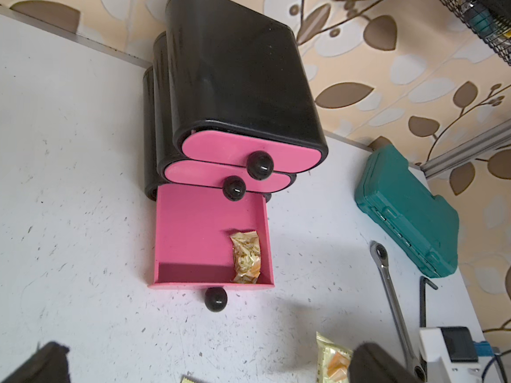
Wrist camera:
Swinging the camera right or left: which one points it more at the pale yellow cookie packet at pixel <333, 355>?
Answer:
right
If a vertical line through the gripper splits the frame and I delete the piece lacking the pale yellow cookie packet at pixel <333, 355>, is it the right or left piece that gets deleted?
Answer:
left
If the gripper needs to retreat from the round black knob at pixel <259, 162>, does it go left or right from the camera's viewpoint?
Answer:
left
